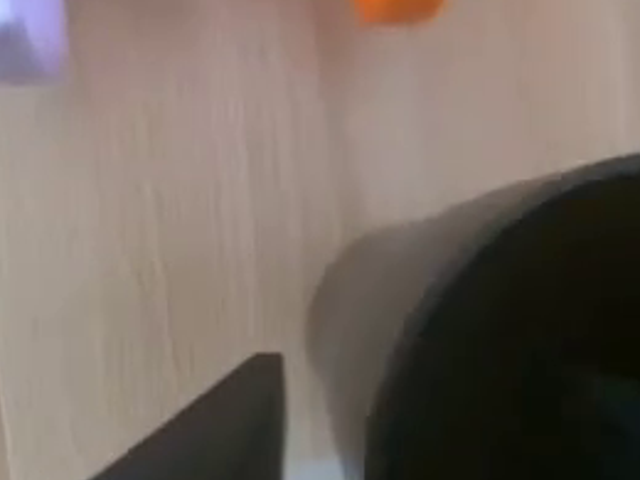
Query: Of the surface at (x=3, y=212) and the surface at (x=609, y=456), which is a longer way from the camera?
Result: The surface at (x=3, y=212).
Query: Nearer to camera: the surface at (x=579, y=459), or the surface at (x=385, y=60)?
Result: The surface at (x=579, y=459).
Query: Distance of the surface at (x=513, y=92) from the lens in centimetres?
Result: 22.2 centimetres.
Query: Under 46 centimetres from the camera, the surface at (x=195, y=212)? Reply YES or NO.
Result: YES.
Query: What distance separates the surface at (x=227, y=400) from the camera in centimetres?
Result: 8.9 centimetres.
